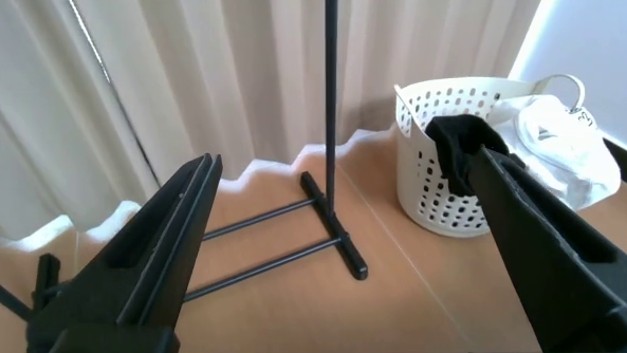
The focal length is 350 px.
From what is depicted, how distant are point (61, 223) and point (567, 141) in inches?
51.76

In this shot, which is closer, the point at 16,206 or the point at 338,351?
the point at 338,351

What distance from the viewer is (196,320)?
825mm

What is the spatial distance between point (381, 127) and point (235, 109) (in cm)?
56.6

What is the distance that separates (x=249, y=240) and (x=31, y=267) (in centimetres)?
58.3

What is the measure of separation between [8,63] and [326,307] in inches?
33.47

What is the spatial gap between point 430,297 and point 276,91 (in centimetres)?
69.4

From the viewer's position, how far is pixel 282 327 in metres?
0.808

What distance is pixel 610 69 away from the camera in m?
1.074

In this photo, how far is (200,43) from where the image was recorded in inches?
32.28

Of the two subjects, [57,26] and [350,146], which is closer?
[57,26]

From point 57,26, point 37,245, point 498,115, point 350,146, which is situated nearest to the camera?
point 57,26

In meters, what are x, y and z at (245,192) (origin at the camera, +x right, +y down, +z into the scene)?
(-0.217, 0.052, 1.121)

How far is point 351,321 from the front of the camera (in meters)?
0.811

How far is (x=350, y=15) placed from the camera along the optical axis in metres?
0.939

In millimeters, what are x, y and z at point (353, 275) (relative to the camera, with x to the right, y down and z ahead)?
(104, 255, 895)

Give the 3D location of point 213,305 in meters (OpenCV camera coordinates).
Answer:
(-0.245, 0.317, 0.850)

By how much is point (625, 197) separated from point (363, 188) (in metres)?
0.831

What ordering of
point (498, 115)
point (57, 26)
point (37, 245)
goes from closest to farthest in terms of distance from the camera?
point (57, 26) < point (498, 115) < point (37, 245)

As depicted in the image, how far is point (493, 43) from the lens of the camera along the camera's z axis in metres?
1.255

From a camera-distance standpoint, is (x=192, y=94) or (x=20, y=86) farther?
(x=192, y=94)

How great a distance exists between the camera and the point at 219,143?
101.1cm

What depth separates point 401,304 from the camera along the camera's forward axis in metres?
0.838
